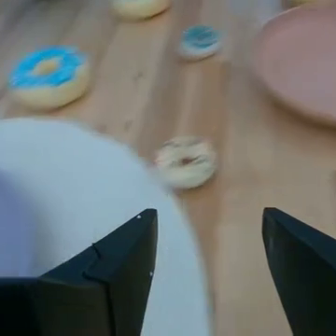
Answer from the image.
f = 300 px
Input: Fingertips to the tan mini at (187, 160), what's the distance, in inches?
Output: 5.2 in.
